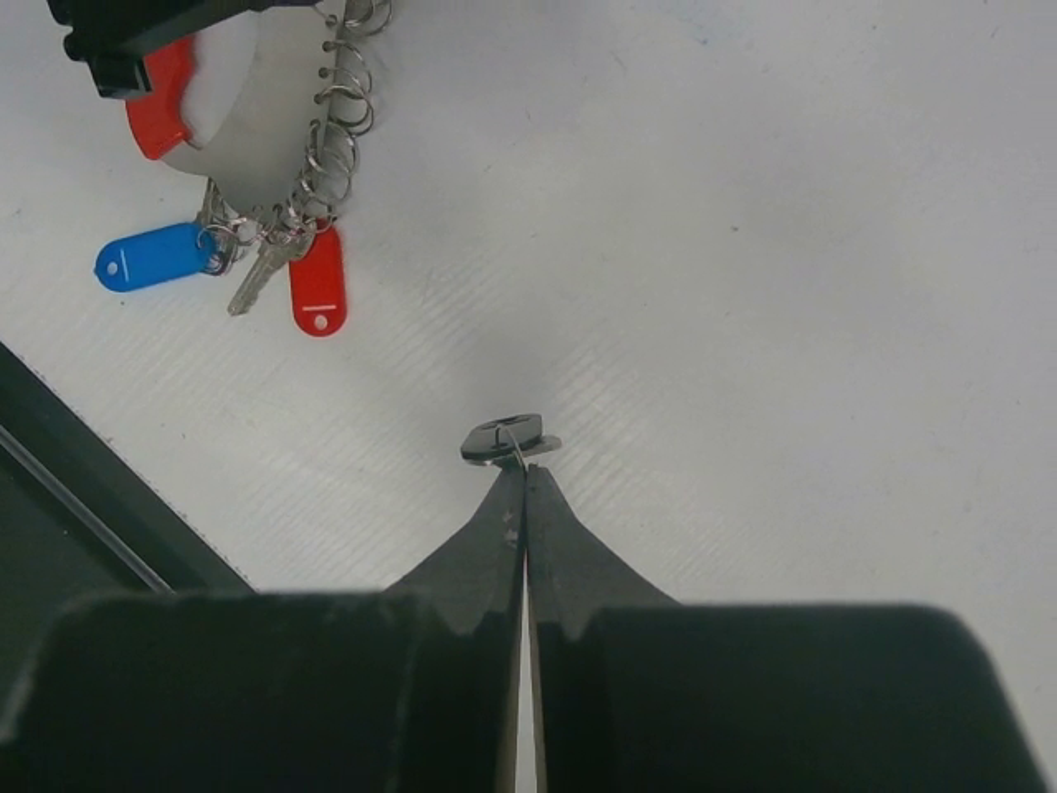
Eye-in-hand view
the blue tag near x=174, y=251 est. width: 1.9cm.
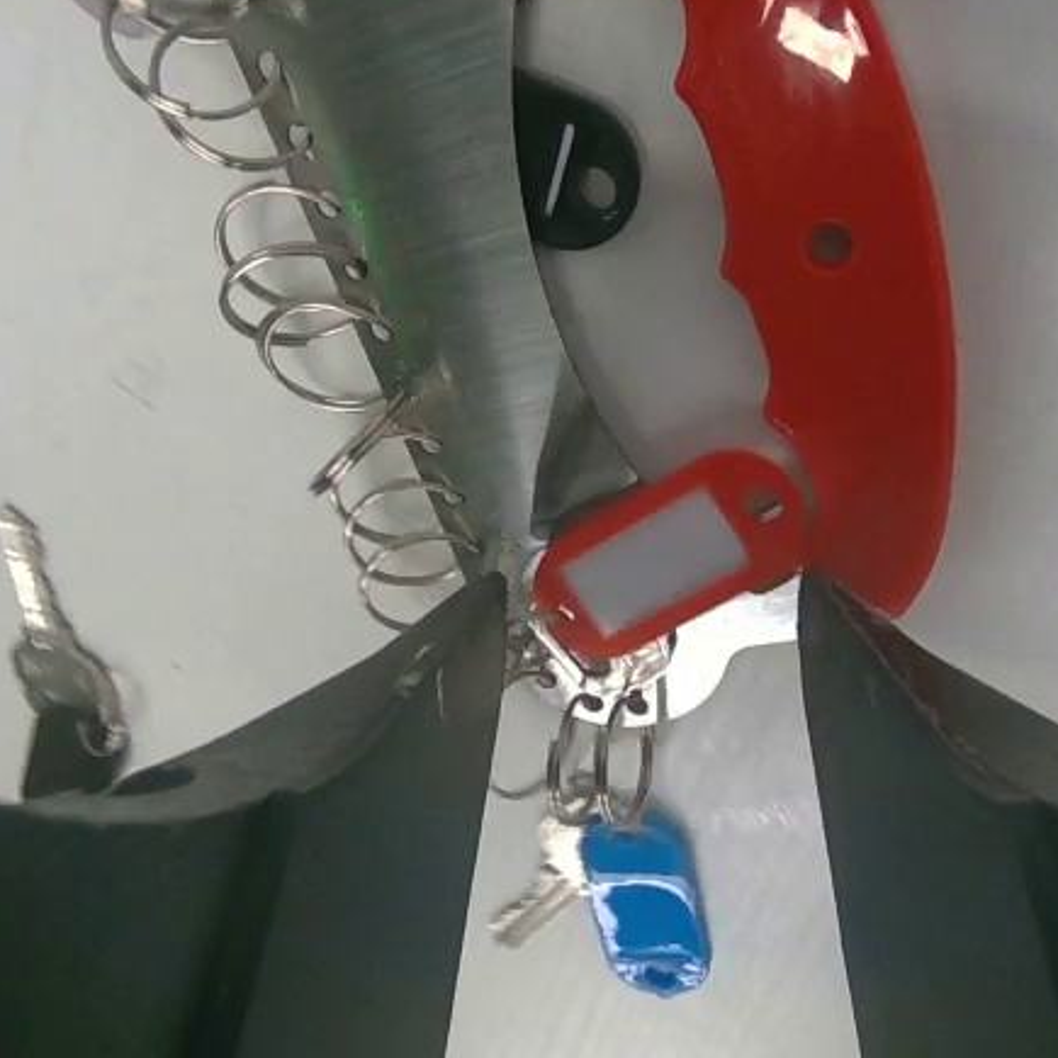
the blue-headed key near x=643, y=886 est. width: 2.1cm.
